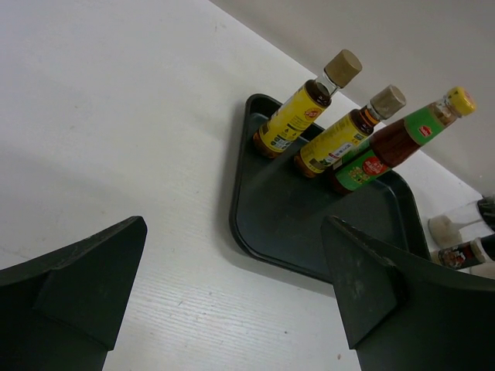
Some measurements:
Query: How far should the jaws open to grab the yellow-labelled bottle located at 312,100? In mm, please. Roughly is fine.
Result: 35mm
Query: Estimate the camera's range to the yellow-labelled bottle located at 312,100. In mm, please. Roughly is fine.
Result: 321mm
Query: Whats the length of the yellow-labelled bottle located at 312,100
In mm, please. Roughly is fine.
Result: 152mm
